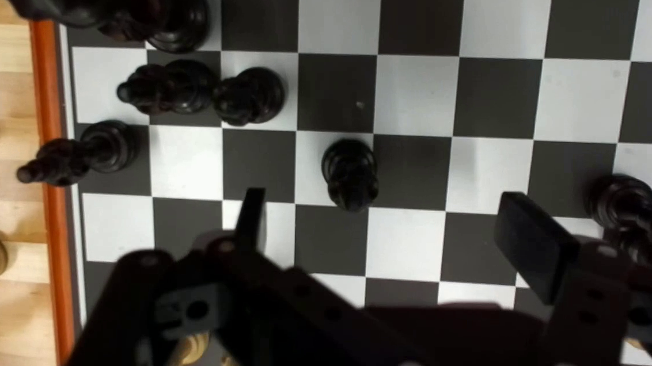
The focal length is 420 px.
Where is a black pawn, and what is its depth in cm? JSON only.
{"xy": [250, 93], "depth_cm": 16.9}
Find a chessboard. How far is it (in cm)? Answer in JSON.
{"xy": [486, 64], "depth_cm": 20.8}
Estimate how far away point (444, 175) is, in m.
0.219
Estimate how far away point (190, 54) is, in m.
0.218
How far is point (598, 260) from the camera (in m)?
0.110
